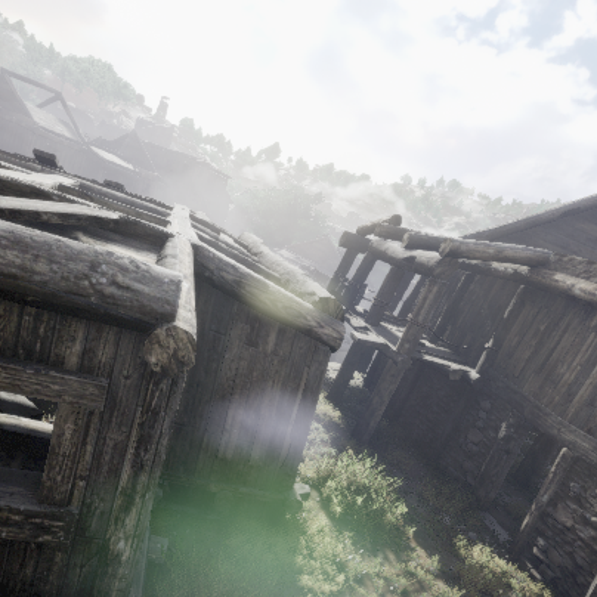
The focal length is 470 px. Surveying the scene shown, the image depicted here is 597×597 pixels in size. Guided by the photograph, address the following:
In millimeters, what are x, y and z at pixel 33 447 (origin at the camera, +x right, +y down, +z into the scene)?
(-3299, 1857, 5598)

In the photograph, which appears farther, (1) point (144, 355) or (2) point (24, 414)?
(2) point (24, 414)

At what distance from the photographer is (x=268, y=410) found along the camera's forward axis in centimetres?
646

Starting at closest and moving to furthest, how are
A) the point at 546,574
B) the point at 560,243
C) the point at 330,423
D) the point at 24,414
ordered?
the point at 24,414, the point at 546,574, the point at 330,423, the point at 560,243

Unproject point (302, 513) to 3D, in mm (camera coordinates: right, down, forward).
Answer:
(57, 3582, 7473)

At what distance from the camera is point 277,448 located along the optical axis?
666cm

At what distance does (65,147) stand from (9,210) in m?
41.4

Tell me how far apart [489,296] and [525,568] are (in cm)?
633

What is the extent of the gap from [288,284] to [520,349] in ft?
18.8

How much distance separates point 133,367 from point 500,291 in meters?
10.2

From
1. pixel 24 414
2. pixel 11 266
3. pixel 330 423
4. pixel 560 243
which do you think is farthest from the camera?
pixel 560 243

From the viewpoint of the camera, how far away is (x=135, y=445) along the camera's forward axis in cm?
374

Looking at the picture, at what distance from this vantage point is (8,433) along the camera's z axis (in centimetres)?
551

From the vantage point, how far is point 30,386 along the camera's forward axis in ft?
11.1

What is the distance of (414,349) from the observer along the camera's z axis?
10756 mm

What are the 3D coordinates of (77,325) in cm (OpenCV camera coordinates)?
(-167, 22, 353)

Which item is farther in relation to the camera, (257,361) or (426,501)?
(426,501)

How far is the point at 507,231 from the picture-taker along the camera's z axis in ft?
50.7

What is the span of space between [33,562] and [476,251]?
953 centimetres

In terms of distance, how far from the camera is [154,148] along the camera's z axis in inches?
2236

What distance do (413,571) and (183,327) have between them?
5.79 m

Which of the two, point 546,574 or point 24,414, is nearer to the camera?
point 24,414

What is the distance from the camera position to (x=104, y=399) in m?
3.56
